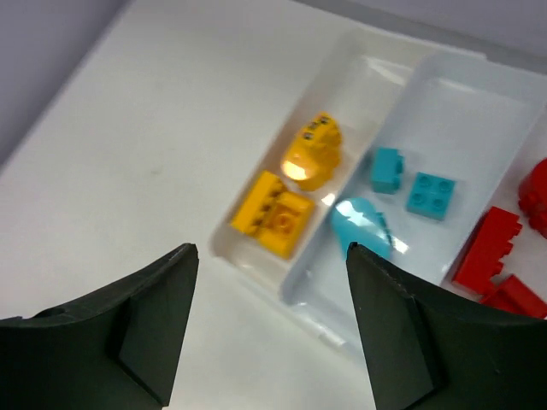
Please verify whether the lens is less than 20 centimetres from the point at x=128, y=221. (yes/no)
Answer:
no
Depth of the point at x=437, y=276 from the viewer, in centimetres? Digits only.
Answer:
27.2
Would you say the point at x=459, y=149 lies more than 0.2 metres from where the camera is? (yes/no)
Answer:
yes
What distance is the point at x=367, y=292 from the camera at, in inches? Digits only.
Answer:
4.5
